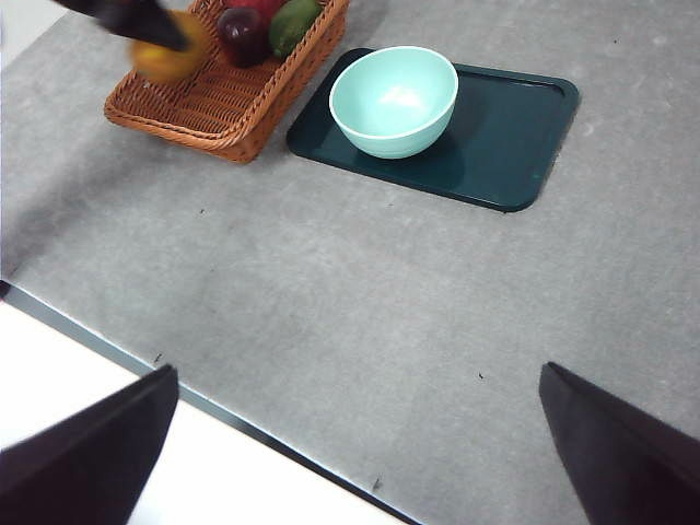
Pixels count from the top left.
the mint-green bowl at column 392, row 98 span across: 12.0 cm.
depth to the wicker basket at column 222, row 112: 56.5 cm.
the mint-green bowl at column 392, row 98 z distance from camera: 50.4 cm.
